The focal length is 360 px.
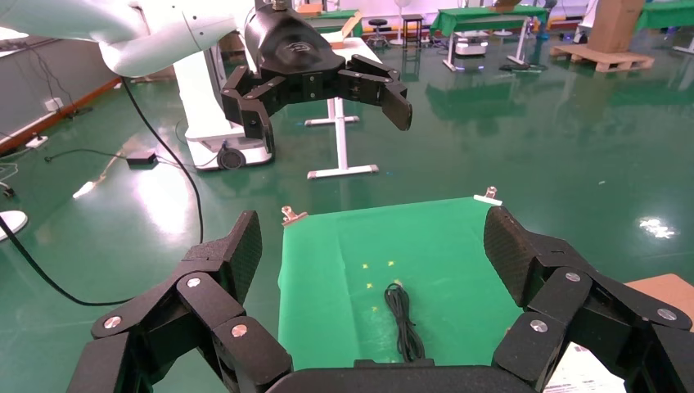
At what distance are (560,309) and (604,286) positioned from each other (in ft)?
0.077

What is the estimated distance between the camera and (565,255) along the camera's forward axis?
11.2cm

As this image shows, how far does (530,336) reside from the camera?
3.03 inches

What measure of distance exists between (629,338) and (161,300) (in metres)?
0.123

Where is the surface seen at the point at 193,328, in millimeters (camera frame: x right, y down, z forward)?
(-43, 36, 99)

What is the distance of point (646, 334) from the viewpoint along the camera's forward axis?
3.35 inches

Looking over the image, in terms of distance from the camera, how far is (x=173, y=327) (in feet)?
0.308

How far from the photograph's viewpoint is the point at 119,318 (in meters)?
0.089

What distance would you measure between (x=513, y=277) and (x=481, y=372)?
0.226ft

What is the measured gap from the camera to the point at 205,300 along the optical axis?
0.093 metres

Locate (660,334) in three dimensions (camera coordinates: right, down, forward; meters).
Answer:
(0.071, 0.031, 0.081)

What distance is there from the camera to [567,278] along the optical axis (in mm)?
98

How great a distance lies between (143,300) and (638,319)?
0.417 feet

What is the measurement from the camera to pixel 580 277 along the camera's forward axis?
99 millimetres

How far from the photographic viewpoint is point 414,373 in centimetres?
6.7

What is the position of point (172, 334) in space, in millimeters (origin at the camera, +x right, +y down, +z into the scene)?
(-47, 36, 95)

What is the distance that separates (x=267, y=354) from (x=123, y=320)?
40 mm

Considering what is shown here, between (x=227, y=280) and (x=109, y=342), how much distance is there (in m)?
0.038
